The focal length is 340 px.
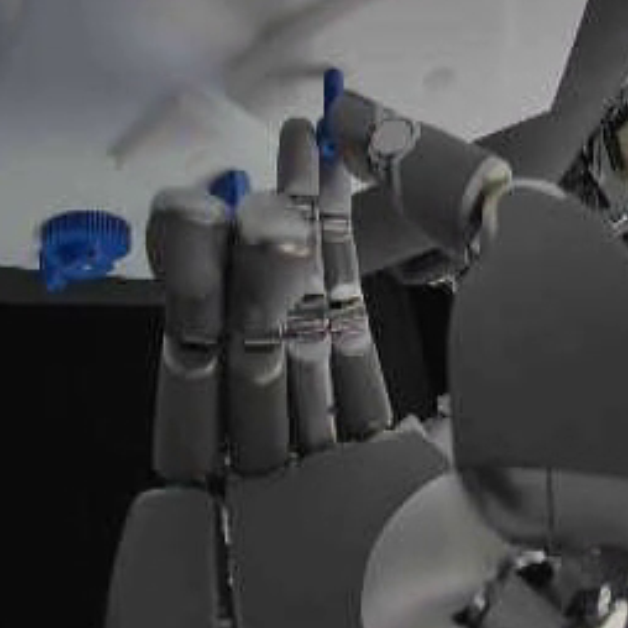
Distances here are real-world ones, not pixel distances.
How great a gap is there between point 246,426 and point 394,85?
13.2cm

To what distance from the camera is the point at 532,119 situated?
0.658 feet

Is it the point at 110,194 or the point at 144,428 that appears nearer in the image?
the point at 110,194

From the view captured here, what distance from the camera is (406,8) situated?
9.3 centimetres

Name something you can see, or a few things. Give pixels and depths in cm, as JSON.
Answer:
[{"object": "small blue peg", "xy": [332, 85], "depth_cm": 11.2}]

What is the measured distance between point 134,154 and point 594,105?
332 mm

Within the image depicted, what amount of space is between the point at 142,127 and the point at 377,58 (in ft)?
0.344

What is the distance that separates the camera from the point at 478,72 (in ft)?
0.447

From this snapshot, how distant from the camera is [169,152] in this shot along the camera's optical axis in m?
0.150

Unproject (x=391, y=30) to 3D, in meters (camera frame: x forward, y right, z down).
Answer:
(0.103, 0.026, -0.085)

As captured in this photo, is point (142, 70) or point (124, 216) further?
point (124, 216)

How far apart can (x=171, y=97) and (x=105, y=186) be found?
0.074 m

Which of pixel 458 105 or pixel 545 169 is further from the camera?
pixel 545 169

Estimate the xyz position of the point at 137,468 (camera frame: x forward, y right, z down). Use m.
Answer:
(0.466, -0.271, 0.190)

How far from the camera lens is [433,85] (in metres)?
0.141

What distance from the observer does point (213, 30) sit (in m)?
0.094

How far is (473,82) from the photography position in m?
0.145

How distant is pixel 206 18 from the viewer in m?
0.089
